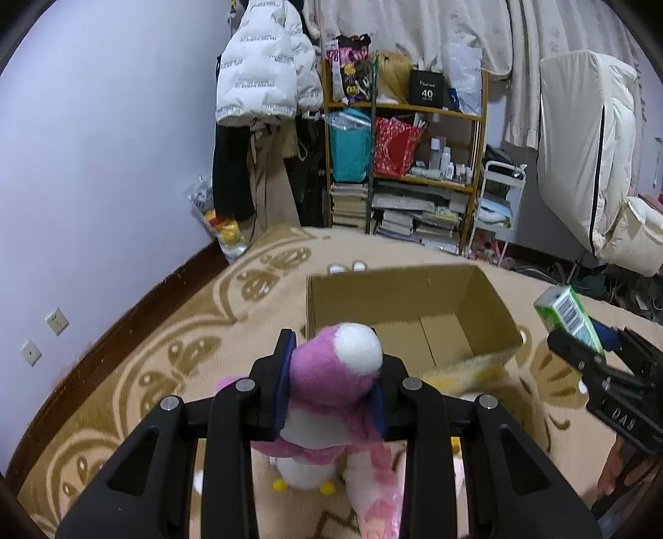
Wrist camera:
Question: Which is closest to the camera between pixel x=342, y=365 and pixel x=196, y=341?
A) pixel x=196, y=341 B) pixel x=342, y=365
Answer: B) pixel x=342, y=365

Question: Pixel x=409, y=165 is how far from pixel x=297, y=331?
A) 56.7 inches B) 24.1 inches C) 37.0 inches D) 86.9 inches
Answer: C) 37.0 inches

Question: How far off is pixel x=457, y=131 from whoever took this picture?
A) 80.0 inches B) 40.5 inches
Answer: B) 40.5 inches

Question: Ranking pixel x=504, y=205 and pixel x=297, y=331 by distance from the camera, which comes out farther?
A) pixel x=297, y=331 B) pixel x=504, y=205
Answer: B) pixel x=504, y=205

